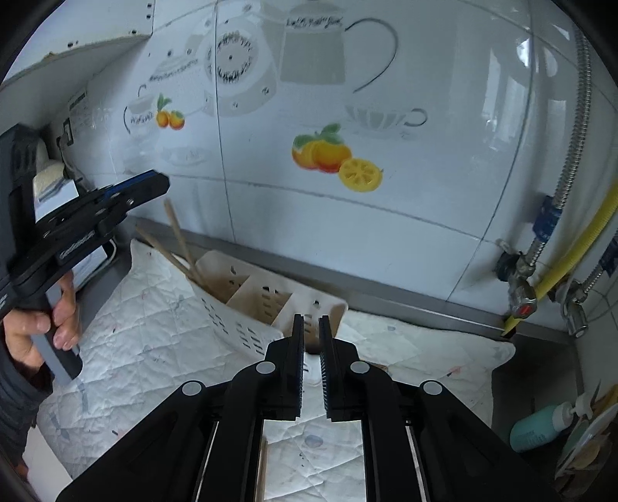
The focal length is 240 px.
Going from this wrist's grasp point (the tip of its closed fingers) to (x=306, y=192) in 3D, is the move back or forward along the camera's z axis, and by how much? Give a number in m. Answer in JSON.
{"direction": "forward", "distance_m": 0.138}

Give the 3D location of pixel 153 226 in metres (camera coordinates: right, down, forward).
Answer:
(-0.318, -0.075, 0.411)

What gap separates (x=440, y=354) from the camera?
1.017 ft

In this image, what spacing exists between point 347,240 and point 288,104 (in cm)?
17.4

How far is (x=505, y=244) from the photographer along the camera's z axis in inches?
8.12

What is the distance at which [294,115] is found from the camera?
0.210 metres

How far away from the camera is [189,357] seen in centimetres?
32.8

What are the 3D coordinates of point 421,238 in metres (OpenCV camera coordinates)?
(0.129, -0.028, 0.252)

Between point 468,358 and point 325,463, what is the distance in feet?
0.881

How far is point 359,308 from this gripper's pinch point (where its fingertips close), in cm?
20.8

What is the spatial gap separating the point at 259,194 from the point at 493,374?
0.493 meters

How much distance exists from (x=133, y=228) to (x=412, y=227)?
0.559 m

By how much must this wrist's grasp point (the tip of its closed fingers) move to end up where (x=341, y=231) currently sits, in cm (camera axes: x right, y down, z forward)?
(3.9, -7.5, 15.7)

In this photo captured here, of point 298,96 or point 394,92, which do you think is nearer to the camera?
point 394,92

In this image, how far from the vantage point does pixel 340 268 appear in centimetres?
32.5

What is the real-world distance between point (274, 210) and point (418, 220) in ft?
0.581

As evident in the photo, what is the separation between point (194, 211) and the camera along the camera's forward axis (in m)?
0.355

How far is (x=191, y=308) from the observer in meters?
0.398

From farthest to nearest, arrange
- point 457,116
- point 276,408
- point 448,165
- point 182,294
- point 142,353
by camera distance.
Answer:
1. point 182,294
2. point 142,353
3. point 448,165
4. point 457,116
5. point 276,408

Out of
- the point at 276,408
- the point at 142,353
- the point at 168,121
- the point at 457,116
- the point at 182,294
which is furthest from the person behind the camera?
the point at 182,294

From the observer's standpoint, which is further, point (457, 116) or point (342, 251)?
point (342, 251)

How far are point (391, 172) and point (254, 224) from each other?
0.198 meters

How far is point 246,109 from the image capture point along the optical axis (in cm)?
21.9

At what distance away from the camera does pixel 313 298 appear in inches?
10.77

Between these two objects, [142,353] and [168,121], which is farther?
[142,353]

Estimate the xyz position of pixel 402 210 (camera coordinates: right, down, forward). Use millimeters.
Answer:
(102, -57, 239)

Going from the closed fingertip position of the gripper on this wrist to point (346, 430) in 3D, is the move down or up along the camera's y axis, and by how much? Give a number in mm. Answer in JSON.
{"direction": "down", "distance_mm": 192}
